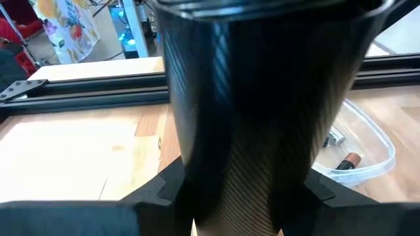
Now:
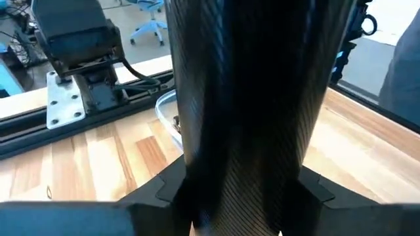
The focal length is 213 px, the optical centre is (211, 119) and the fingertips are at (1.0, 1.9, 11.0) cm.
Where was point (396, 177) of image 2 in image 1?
out of view
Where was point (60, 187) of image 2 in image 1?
[168, 142]
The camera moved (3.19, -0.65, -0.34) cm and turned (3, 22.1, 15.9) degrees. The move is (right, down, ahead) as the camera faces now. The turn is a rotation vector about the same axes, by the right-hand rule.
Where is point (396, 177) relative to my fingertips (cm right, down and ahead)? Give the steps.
Same point in image 1: out of view, so can't triangulate
Depth by eye ≈ 25.4 cm
Right of the camera ≈ 22.3 cm
Down from the camera ≈ 7.0 cm
From the fingertips = (right, down, depth) - fingertips = (22.3, 7.0, 25.4) - (1.0, 1.9, 11.0) = (21.3, 5.1, 14.4) cm
Is that point where the fingertips would close? no
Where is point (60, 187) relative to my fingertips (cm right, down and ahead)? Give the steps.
Same point in image 1: (168, 142)
Lens distortion: small, but the shift is too small to rely on once the turn is undone
Depth by eye ≈ 25.7 cm
Right of the camera ≈ -18.5 cm
Down from the camera ≈ 8.4 cm
From the fingertips = (right, down, depth) - fingertips = (-18.5, 8.4, 25.7) - (1.0, 1.9, 11.0) = (-19.5, 6.5, 14.7) cm
Is that point where the fingertips would close? no
